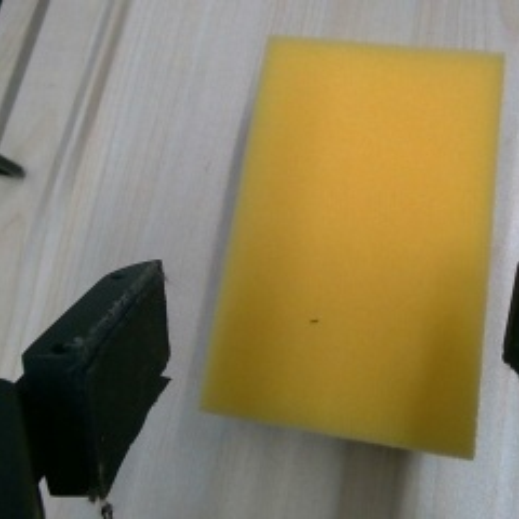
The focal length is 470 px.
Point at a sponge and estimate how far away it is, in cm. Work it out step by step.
Location: (368, 241)
Edges: (337, 436), (369, 44)
Size in the image = √((369 - 337)² + (436 - 44)²) = 393 px
Physical size ≈ 10.9 cm
Depth = focal length · physical size / size in the image = 470 · 10.9 / 393 = 13.0 cm
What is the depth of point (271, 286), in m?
0.124
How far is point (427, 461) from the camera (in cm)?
14.4
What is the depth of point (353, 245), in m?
0.124
